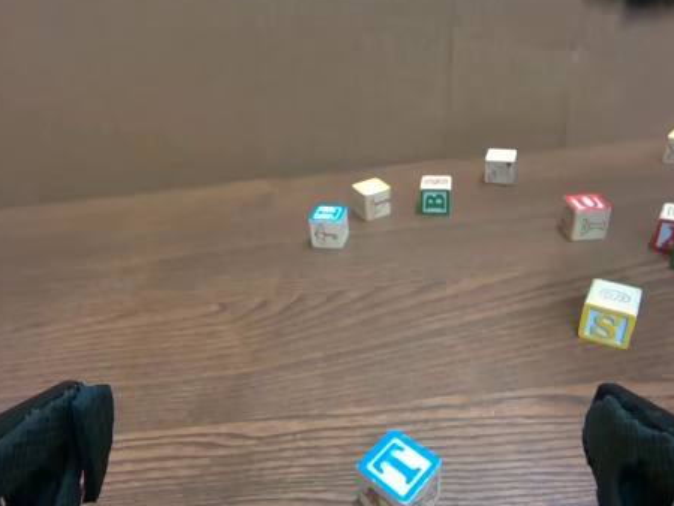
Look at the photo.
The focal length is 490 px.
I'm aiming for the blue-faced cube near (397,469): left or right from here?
right
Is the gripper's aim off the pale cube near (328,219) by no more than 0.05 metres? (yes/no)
no
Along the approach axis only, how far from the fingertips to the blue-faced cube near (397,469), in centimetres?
8.6 centimetres
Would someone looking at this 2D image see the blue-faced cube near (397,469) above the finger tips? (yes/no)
no
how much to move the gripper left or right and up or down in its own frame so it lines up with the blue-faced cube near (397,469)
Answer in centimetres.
3.3 centimetres right, then 12.6 centimetres down
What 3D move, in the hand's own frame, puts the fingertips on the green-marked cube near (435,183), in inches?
4.2 inches right, then 3.8 inches down, then 15.6 inches forward
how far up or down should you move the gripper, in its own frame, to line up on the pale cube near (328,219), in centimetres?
11.1 centimetres down
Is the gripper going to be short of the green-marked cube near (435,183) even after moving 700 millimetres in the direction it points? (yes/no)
no
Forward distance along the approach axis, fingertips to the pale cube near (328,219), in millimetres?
341 millimetres
